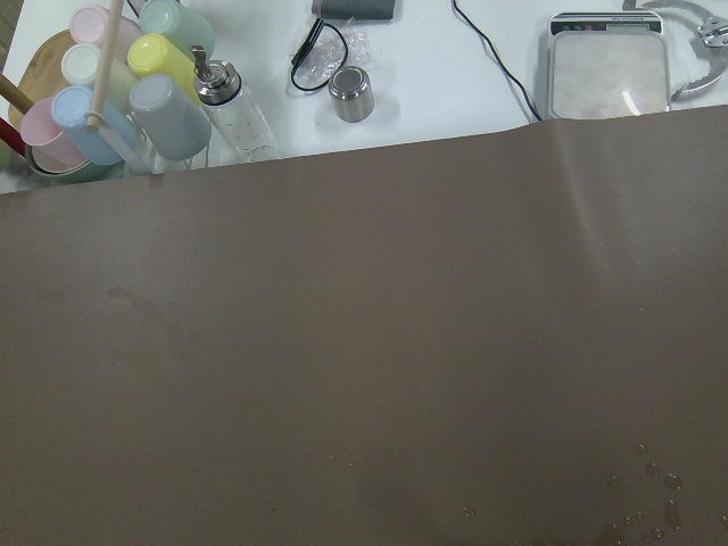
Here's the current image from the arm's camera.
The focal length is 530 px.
Prompt: Judging by depth only, is pixel x=96, y=32 nearer to the viewer than pixel x=316, y=59? Reply YES or NO.
Response: YES

Prompt: is pixel x=494, y=154 further away than 300 mm from cam
Reply YES or NO.
Response: YES

Prompt: how far pixel x=365, y=160 from pixel x=494, y=154
In mm, please.
Response: 140 mm

Prompt: Looking at this photo, is pixel x=365, y=160 or pixel x=607, y=522 farther from where the picture was taken?
Response: pixel x=365, y=160

Prompt: Pixel x=435, y=212 — depth? In mm, please.
Response: 554 mm

Prompt: If you measured straight from pixel x=316, y=59 to pixel x=422, y=271 with a ruler, what would you get? In mm, please.
Response: 426 mm

Prompt: Q: distance between pixel x=96, y=32 and pixel x=607, y=522? In mm, please.
Response: 759 mm

